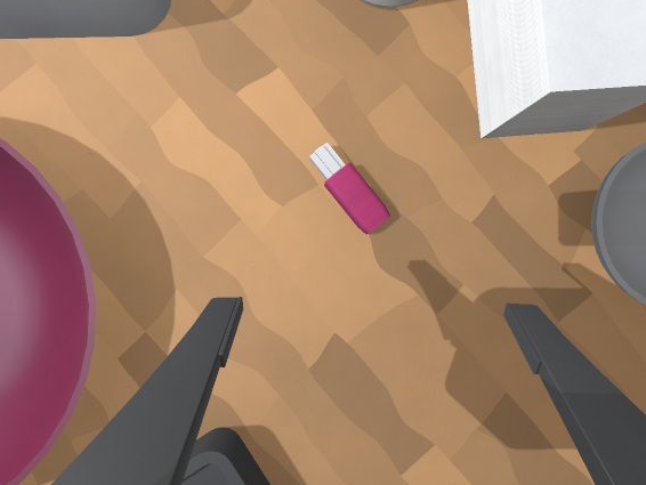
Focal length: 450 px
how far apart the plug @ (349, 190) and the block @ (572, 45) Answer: about 110 millimetres
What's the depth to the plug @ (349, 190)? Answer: about 224 millimetres
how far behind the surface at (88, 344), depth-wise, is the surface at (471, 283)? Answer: about 44 millimetres
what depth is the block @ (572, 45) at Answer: about 172 millimetres
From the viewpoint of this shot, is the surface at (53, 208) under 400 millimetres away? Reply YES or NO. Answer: YES
